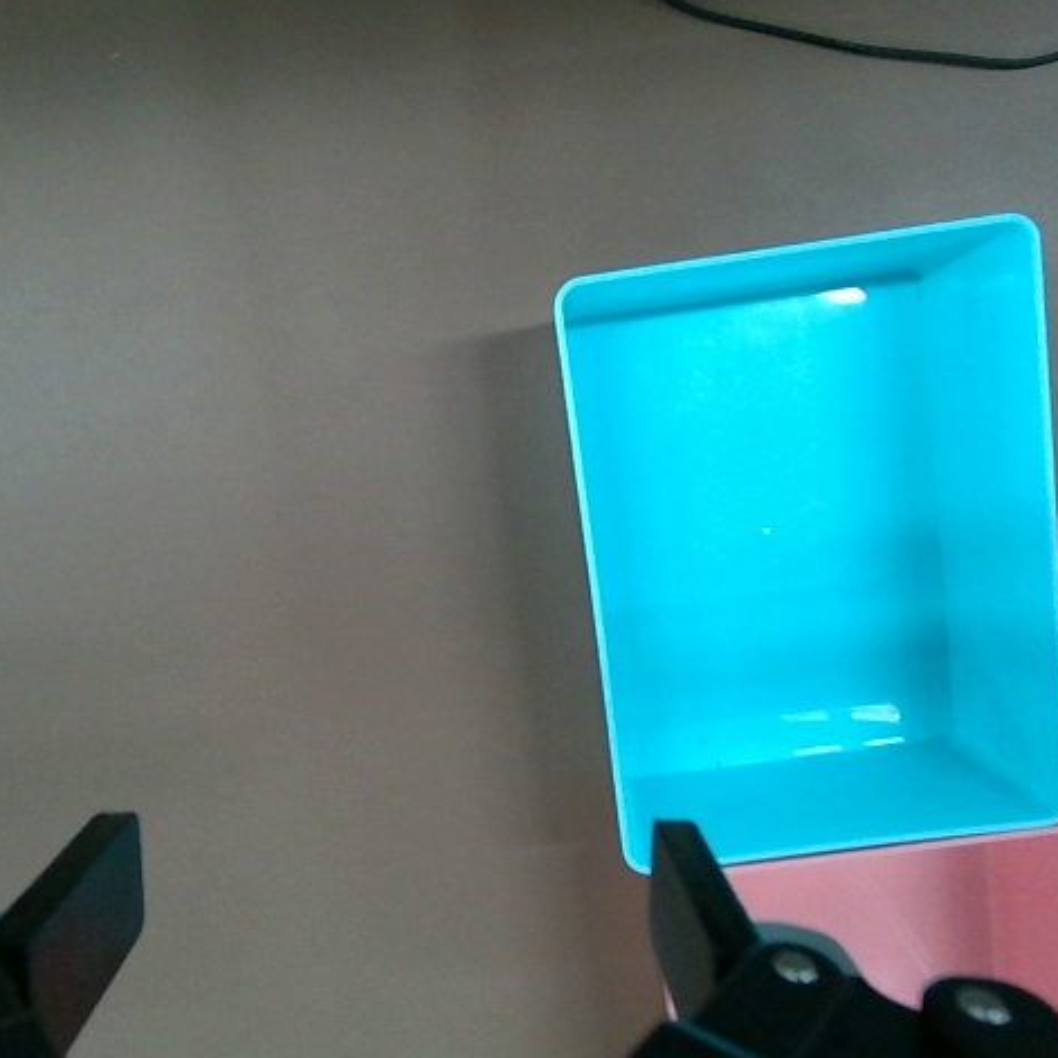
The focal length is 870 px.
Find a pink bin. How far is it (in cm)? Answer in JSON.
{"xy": [1011, 906], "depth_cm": 55.2}
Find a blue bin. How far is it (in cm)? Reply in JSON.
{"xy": [812, 450], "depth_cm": 53.8}
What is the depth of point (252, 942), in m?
0.589
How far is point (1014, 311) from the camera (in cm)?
45.0
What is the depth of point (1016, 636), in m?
0.480
